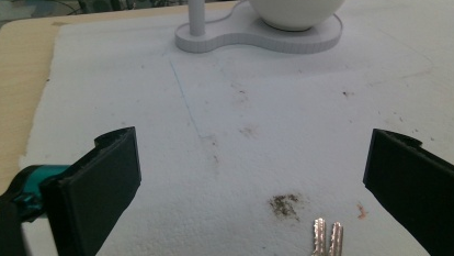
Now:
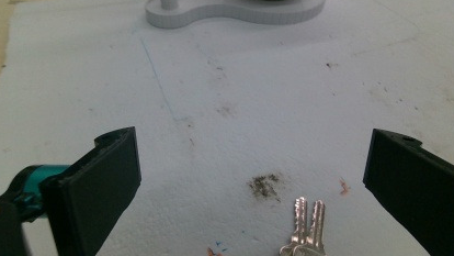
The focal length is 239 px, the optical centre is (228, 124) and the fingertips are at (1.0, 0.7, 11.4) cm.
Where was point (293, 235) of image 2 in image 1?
[313, 254]
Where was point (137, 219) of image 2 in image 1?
[164, 228]
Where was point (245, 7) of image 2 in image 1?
[266, 36]
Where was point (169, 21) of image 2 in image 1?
[196, 46]
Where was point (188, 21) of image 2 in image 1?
[213, 47]
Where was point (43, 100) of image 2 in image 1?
[81, 112]
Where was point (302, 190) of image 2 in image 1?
[320, 212]
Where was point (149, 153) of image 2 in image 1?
[176, 167]
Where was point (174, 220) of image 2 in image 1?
[199, 232]
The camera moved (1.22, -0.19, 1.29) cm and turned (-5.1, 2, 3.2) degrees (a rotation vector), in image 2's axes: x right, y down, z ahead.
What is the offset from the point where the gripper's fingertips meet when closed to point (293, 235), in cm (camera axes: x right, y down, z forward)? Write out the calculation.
In image 1: (313, 254)
Lens distortion: small
With the camera's turn undone = (313, 254) rotated by (5.1, -2, -3.2) degrees = (307, 222)
Disparity in x = 307 − 293 = 14 px
Pixels from centre = 307 − 228 = 79 px
Depth = (focal length × move right − pixels from centre × move ahead) / disparity = (239 × 1.22 − 79 × 1.29) / 14 = (291.58 − 101.91) / 14 = 189.67 / 14 = 13.5 cm
Right of the camera = (x − centre x) × depth / focal length = (293 − 228) × 13.5 / 239 = 3.7 cm
Down from the camera = (y − centre y) × depth / focal length = (235 − 124) × 13.5 / 239 = 6.3 cm
Offset = (right, down, depth) − fingertips = (3.7, 6.3, 13.5) − (1.0, 0.7, 11.4) = (2.7, 5.6, 2.1) cm
Between the fingers? no
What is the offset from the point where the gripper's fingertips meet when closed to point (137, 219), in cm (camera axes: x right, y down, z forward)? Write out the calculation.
In image 1: (164, 228)
Lens distortion: small
With the camera's turn undone = (164, 228) rotated by (5.1, -2, -3.2) degrees = (163, 208)
Disparity in x = 163 − 137 = 26 px
Pixels from centre = 163 − 228 = -65 px
Depth = (focal length × move right − pixels from centre × move ahead) / disparity = (239 × 1.22 − (-65) × 1.29) / 26 = (291.58 − (-83.85)) / 26 = 375.43 / 26 = 14.4 cm
Right of the camera = (x − centre x) × depth / focal length = (137 − 228) × 14.4 / 239 = -5.5 cm
Down from the camera = (y − centre y) × depth / focal length = (219 − 124) × 14.4 / 239 = 5.7 cm
Offset = (right, down, depth) − fingertips = (-5.5, 5.7, 14.4) − (1.0, 0.7, 11.4) = (-6.5, 5.0, 3.0) cm
Between the fingers? no
